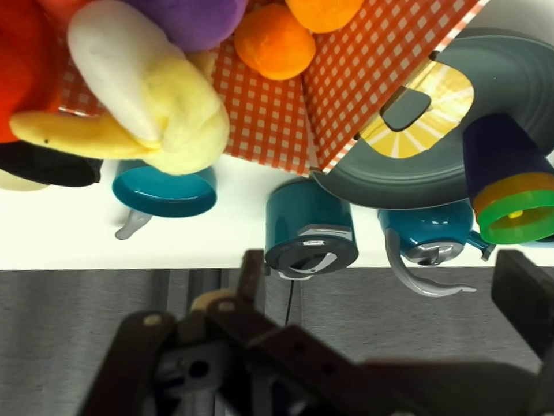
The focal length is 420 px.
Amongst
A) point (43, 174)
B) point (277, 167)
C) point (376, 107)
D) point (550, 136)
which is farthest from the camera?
point (550, 136)

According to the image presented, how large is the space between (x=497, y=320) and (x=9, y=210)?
1.166 metres

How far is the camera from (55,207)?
0.574 m

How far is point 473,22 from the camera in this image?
1.090ft

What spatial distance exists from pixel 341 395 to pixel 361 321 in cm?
114.1

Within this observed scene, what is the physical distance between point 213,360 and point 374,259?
2.210 ft

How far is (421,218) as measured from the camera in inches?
20.63

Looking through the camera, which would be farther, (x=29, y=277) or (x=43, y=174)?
(x=29, y=277)

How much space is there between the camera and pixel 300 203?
0.504 meters

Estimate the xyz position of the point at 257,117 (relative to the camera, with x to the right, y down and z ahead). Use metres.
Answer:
(-0.015, -0.068, 0.320)

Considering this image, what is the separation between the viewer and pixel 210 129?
8.17 inches

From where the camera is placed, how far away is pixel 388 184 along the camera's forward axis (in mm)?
512

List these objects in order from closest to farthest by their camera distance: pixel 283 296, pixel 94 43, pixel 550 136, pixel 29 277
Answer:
pixel 94 43 → pixel 550 136 → pixel 283 296 → pixel 29 277

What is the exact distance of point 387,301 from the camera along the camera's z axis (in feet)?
3.883

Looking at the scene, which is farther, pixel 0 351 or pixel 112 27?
pixel 0 351

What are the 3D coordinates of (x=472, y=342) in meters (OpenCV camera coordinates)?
(0.533, 0.368, 1.133)

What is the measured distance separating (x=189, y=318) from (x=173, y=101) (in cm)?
10.3

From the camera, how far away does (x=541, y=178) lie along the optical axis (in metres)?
0.347

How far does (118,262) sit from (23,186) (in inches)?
11.85

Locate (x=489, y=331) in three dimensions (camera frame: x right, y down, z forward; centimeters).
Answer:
(58.6, 34.1, 114.2)

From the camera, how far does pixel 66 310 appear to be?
119.4 cm
